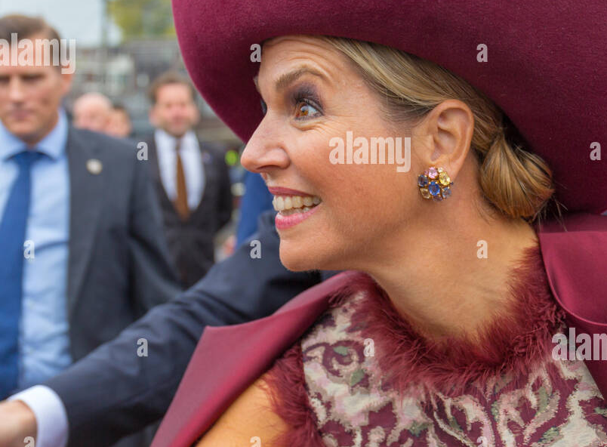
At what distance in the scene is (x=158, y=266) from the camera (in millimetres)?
4005

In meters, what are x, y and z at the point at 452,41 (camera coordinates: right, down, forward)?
(0.27, -0.33, 1.58)

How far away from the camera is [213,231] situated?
24.2 ft

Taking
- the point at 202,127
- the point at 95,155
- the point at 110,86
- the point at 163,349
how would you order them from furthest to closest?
the point at 110,86
the point at 202,127
the point at 95,155
the point at 163,349

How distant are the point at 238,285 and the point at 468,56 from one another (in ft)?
3.05

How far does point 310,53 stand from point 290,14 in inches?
3.4

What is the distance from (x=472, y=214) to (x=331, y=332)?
42 cm

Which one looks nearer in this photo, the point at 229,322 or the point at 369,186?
the point at 369,186

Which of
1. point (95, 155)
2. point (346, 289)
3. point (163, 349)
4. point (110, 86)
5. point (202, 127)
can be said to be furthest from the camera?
point (110, 86)

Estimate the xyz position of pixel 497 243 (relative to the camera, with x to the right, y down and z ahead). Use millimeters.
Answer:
(392, 41, 1757)

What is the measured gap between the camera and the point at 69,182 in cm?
393

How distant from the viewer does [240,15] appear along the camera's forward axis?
5.53 ft

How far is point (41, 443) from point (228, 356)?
59cm

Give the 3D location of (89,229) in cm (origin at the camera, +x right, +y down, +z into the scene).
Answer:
(-90, 2, 382)

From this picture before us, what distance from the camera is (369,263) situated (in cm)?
173

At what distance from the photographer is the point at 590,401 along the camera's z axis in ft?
5.37

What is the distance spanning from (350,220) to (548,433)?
21.4 inches

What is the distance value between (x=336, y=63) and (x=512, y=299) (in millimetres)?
574

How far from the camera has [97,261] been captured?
12.5 ft

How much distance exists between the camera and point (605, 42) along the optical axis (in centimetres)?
158

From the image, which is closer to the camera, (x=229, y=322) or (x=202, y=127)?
(x=229, y=322)

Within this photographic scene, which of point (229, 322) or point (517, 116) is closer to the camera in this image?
point (517, 116)

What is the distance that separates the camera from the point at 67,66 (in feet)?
14.5
